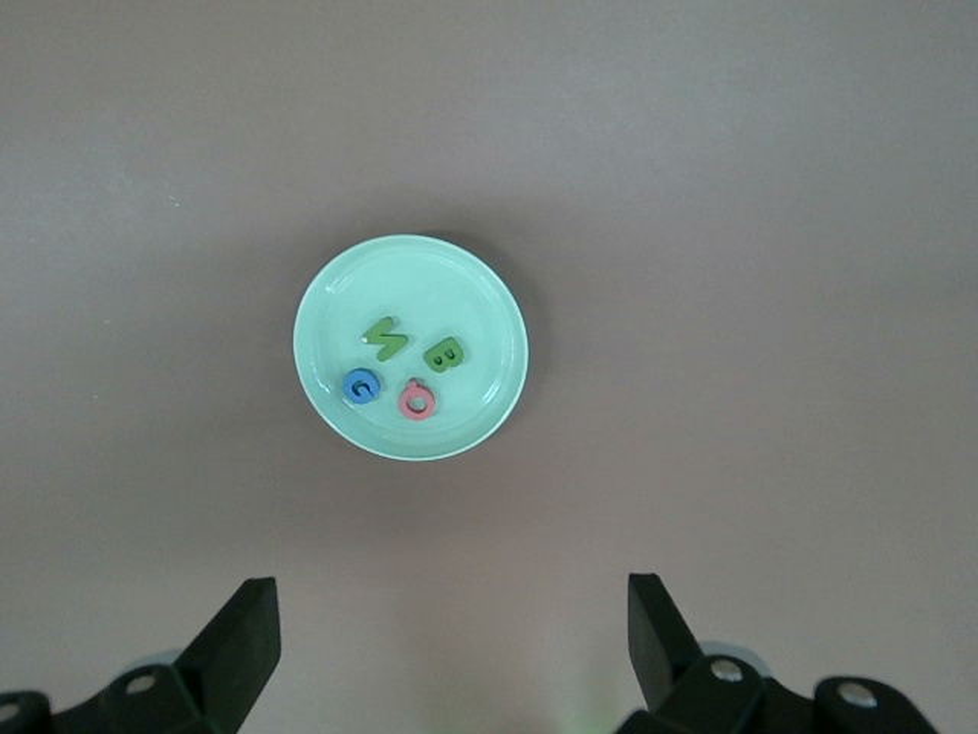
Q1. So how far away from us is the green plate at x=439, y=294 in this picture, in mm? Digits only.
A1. 504

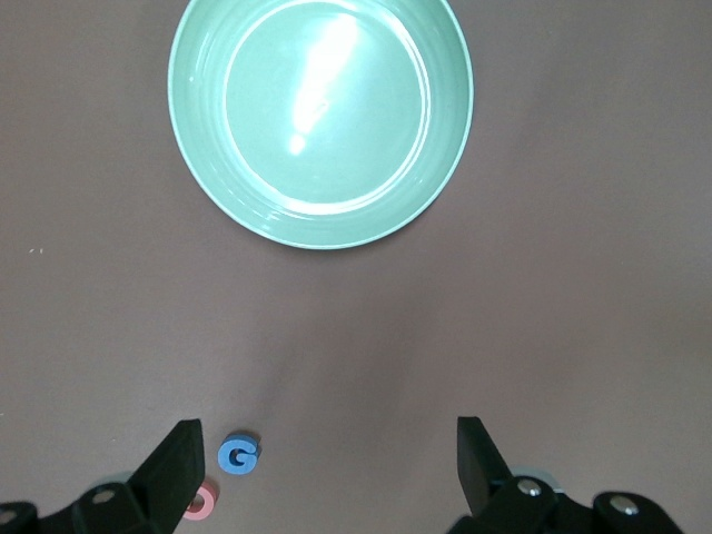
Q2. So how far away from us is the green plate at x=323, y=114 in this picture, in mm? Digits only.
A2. 303

